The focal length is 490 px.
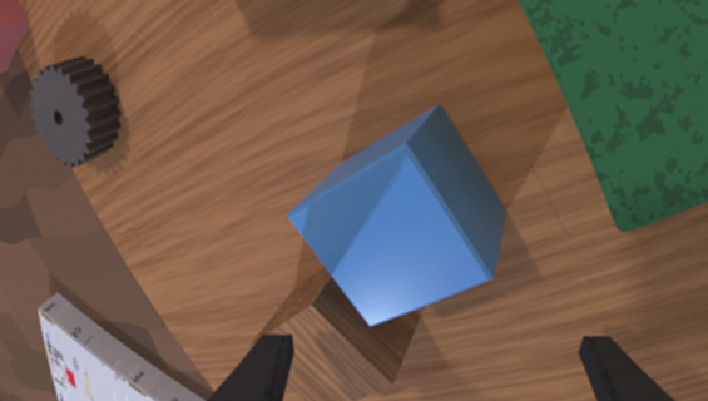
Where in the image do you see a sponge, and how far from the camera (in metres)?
(672, 45), 0.080 metres

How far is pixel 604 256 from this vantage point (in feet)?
0.435

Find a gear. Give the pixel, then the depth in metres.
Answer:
[75,110], 0.163 metres

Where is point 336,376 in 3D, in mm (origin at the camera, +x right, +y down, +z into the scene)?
(-6, 54, 144)

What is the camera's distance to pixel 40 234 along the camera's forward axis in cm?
24.0

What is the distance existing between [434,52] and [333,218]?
5.3cm

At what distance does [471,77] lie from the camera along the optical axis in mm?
126

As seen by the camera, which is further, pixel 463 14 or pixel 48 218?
pixel 48 218

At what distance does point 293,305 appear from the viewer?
153 millimetres

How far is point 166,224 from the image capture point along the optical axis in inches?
7.61

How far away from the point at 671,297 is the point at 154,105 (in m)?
0.189

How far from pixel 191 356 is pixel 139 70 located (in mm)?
139

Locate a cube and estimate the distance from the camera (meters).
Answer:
[405, 221], 0.109 meters

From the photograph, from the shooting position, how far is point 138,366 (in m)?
0.243

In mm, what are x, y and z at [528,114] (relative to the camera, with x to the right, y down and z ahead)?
(47, -23, 125)

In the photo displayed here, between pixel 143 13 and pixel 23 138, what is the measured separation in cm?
11.5

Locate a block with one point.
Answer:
[337,345]

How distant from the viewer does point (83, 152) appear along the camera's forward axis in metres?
0.171

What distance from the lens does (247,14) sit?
142 mm
